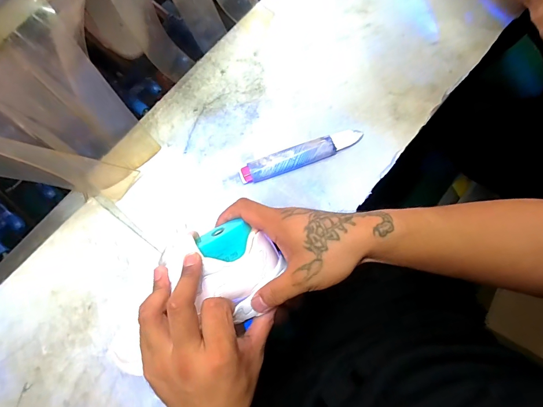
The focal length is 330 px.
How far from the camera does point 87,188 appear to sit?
42.7 centimetres

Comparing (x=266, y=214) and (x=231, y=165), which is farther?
(x=231, y=165)

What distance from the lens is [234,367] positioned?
0.899 feet

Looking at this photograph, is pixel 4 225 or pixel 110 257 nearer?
pixel 110 257

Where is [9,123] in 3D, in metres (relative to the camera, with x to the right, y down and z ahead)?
(-0.247, -0.076, 0.311)

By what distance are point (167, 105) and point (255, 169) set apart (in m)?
0.154

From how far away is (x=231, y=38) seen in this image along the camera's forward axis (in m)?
0.463

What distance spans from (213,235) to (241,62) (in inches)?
10.24

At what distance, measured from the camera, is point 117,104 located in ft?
1.222

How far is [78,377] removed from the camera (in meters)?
0.386

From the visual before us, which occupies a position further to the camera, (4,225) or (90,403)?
(4,225)

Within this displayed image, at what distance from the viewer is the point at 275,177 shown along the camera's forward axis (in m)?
0.431

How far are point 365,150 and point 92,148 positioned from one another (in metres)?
0.352

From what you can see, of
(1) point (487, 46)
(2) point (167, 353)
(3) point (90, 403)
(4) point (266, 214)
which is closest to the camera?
(2) point (167, 353)

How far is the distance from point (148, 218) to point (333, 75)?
31.1cm

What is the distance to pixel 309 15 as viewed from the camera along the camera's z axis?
468 millimetres

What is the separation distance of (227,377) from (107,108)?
12.31 inches

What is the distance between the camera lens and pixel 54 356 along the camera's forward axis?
0.390 m

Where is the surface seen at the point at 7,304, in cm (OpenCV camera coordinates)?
(-32.3, 12.4, 40.4)

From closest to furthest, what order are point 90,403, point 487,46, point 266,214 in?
point 266,214 < point 90,403 < point 487,46

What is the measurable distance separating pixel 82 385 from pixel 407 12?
640 mm

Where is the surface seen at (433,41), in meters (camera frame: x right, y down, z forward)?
(0.226, -0.225, 0.459)

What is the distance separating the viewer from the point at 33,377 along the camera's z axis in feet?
1.262
